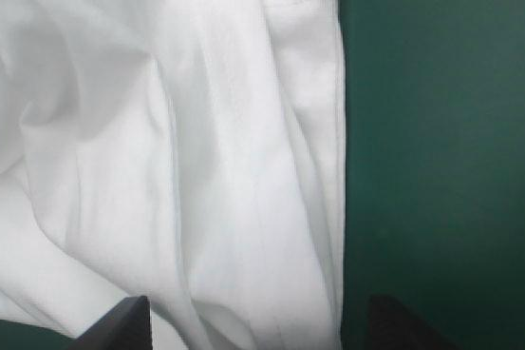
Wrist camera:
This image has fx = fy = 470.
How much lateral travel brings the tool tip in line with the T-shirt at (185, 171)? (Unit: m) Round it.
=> 0.02 to the left
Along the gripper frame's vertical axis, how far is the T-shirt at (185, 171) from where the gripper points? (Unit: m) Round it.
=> 0.03 up
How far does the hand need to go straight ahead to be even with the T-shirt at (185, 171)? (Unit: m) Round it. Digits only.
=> 0.04
